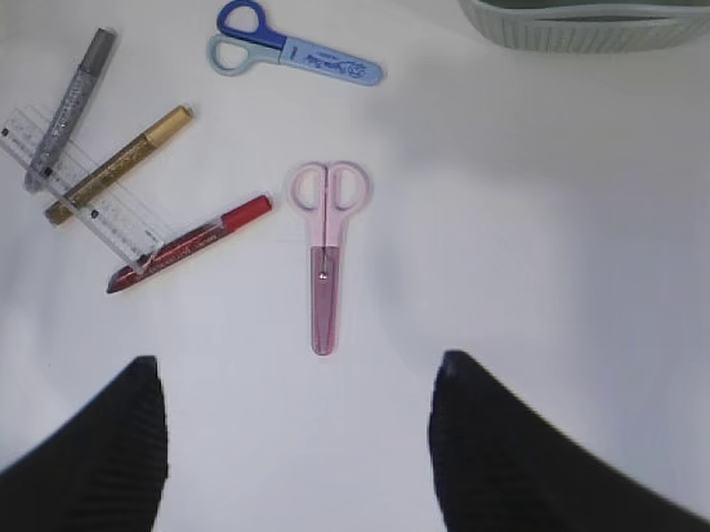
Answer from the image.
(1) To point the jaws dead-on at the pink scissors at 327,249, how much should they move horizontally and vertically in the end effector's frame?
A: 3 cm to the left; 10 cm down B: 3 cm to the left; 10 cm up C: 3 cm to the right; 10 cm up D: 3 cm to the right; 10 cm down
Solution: D: 3 cm to the right; 10 cm down
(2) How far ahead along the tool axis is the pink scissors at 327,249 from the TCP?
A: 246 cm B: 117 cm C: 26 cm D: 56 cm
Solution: C: 26 cm
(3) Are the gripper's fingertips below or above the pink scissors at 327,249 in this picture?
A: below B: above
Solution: A: below
